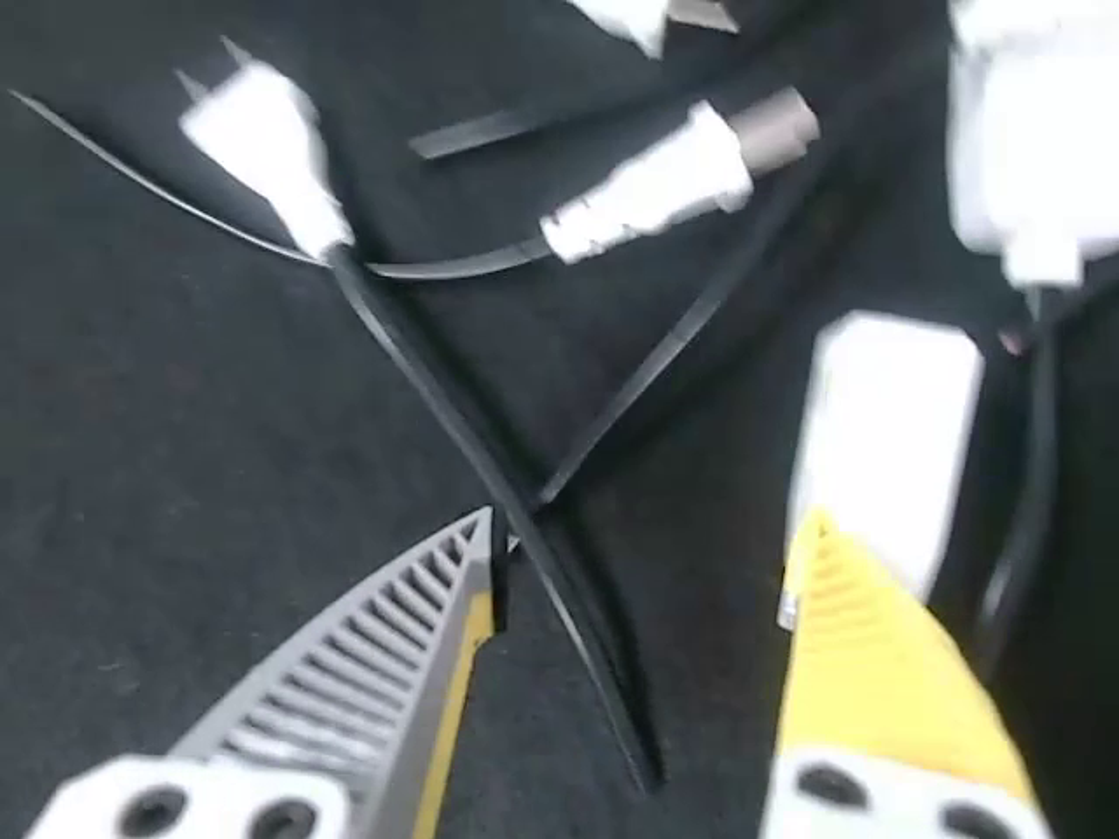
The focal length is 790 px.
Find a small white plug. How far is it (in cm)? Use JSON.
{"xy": [254, 123], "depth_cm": 17.1}
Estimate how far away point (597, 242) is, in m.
0.159
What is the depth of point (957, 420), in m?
0.137
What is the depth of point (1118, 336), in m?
0.154
